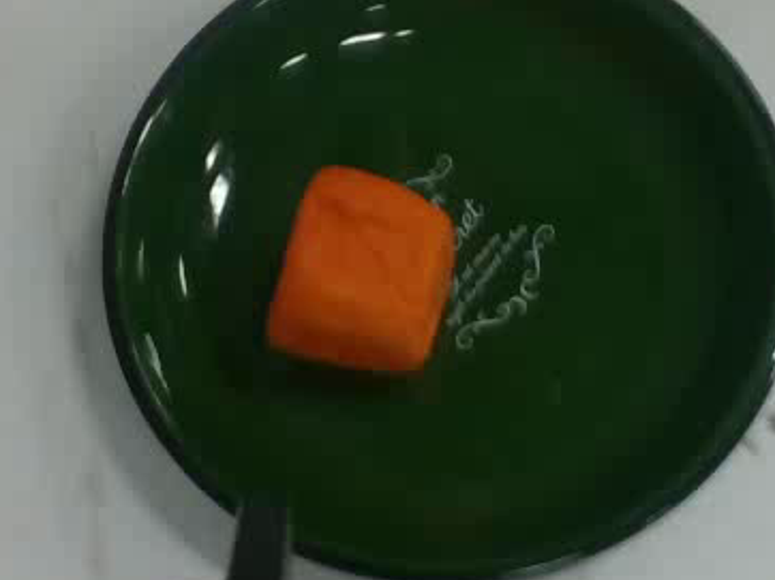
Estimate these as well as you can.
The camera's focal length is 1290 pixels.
**When sorting by increasing size, is it an error if the dark green plate at pixel [636, 215] comes later than the orange pepper at pixel [356, 270]?
A. yes
B. no**
B. no

**Would a computed width ratio of the orange pepper at pixel [356, 270] over the dark green plate at pixel [636, 215] below one be a mistake?
A. no
B. yes**
A. no

